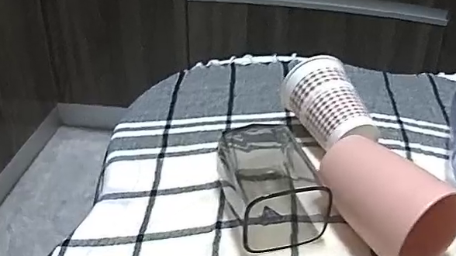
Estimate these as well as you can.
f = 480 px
The arm sets a ruler down so it separates the pink cup at column 409, row 215 from the dotted paper cup at column 318, row 89. Which side of the ruler is the pink cup at column 409, row 215 on in the image, left or right?
[A] left
[B] right
=> B
For the pink cup at column 409, row 215 to come late in a sideways sweep across the picture, which side should the sweep start on, right or left?
[A] right
[B] left
=> B
If y grows downward from the top of the photo, does the pink cup at column 409, row 215 have a bigger y than the dotted paper cup at column 318, row 89?
[A] yes
[B] no
=> A
Would the dotted paper cup at column 318, row 89 sit on the right once the photo is rotated through 180 degrees?
[A] yes
[B] no
=> B
